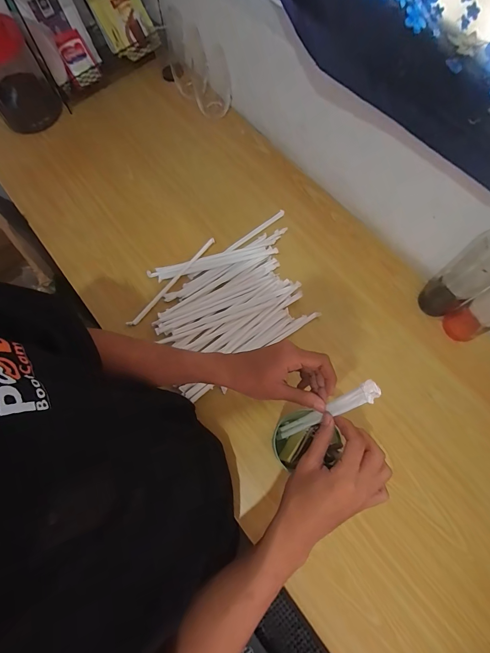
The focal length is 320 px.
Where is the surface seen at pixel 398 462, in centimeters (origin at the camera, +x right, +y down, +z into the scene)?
(25.6, 22.8, 52.2)

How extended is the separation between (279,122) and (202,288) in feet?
1.35

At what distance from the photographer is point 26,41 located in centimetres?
69.1

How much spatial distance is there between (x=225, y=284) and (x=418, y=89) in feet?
1.30

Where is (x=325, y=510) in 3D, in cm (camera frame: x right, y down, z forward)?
(8.1, 18.9, 31.5)

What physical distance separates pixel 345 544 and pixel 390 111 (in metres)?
0.66

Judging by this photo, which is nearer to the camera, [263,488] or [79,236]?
[263,488]

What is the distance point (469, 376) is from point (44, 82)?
43.64 inches

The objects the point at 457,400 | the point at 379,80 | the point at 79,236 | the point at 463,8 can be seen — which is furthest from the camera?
the point at 79,236

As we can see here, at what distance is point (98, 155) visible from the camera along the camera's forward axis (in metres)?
0.77

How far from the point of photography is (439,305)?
588 millimetres

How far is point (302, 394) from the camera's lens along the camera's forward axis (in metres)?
0.39

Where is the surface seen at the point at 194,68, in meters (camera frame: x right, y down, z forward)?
(-0.123, -0.616, 0.782)

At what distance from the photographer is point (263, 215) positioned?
0.68 meters

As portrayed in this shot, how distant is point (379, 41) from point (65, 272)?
2.099 feet

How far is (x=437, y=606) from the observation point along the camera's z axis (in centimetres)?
44.0

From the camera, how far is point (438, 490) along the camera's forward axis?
50.4 centimetres

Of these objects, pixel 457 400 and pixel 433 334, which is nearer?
pixel 457 400

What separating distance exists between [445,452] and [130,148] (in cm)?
91.1

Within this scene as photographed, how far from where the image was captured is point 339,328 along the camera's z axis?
636mm

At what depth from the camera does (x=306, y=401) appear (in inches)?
15.29

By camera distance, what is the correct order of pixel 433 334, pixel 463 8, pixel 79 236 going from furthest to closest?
pixel 79 236 > pixel 433 334 > pixel 463 8

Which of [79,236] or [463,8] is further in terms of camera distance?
[79,236]
